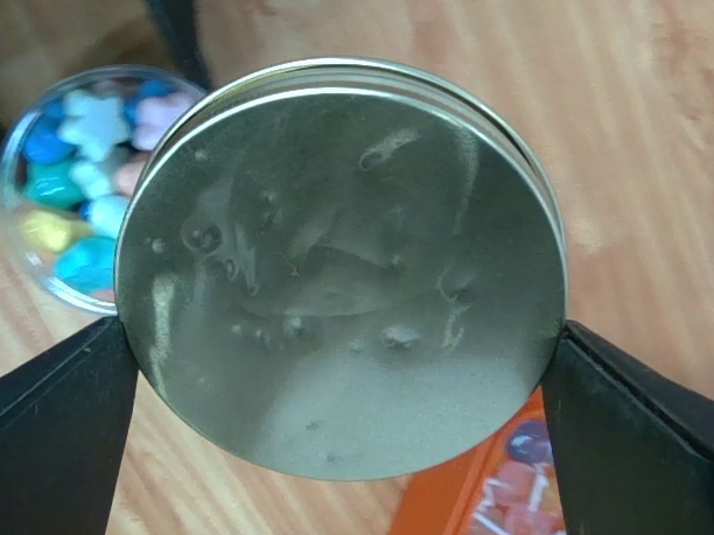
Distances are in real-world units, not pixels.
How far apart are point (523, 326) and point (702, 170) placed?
254mm

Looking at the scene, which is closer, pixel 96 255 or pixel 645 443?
pixel 645 443

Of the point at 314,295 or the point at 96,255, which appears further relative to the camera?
the point at 96,255

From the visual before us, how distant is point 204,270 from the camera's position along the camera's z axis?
0.440 ft

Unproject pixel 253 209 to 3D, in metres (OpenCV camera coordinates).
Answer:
(-0.018, -0.010, 0.129)

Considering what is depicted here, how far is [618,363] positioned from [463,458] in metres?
0.204

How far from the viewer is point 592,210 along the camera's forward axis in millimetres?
342

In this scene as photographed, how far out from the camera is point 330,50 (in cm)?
30.4

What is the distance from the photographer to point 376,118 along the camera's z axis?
12.0 cm

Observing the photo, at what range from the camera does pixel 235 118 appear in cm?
12.1

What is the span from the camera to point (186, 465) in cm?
33.0

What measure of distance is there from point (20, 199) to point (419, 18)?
17.1 cm

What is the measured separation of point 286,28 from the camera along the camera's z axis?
0.978ft

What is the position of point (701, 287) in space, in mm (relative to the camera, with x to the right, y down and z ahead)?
(163, 9, 361)

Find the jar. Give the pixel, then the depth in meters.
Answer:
(70, 192), 0.260 meters

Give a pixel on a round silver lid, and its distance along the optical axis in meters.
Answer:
(343, 267), 0.132 meters

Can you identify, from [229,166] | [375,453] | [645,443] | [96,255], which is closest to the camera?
[645,443]

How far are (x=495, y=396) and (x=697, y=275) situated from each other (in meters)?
0.256

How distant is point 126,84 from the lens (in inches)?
9.83
